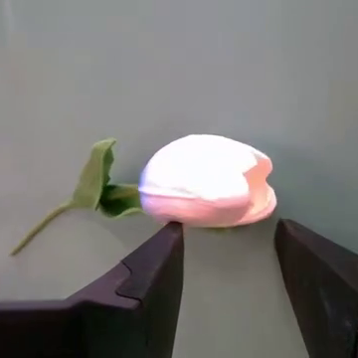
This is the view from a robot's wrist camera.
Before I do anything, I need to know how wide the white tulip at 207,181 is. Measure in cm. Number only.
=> 4.2
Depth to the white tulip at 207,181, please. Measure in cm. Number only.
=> 9.8
